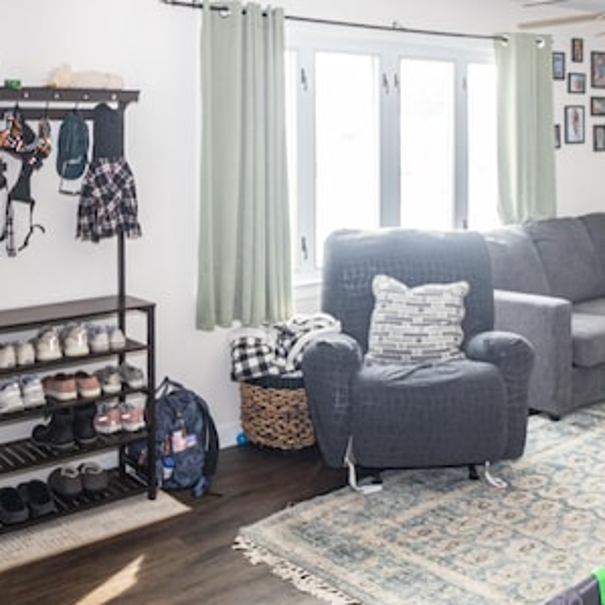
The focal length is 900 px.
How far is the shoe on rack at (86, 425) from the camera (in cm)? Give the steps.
Edge pixels: (84, 405), (85, 445)
True size ≈ 15.9 cm
Apparent size = √((85 − 84)² + (445 − 405)²) = 40 px
Depth = focal length × true size ÷ apparent size = 900 × 15.9 ÷ 40 = 357.8 cm
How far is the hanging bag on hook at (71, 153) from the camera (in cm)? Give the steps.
Edge pixels: (76, 110), (71, 195)
True size ≈ 34.8 cm
Apparent size = √((76 − 71)² + (195 − 110)²) = 85 px
Depth = focal length × true size ÷ apparent size = 900 × 34.8 ÷ 85 = 368.5 cm
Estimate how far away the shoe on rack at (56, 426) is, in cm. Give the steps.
Edge pixels: (31, 433), (74, 433)
True size ≈ 17.0 cm
Apparent size = 74 − 31 = 43 px
Depth = focal length × true size ÷ apparent size = 900 × 17.0 ÷ 43 = 355.8 cm
